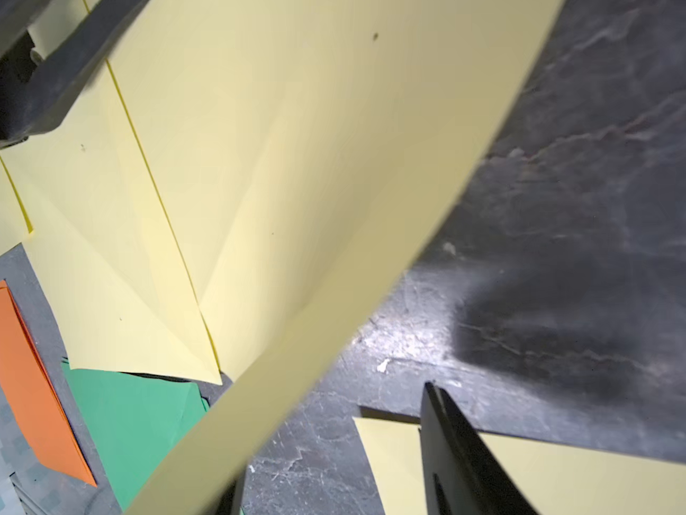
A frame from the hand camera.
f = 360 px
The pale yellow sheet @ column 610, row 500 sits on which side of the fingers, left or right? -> Right.
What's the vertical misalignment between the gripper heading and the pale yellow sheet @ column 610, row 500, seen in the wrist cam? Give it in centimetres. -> 1.7 centimetres down.
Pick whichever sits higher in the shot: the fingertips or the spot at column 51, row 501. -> The fingertips.
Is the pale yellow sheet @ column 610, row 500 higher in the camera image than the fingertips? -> No.
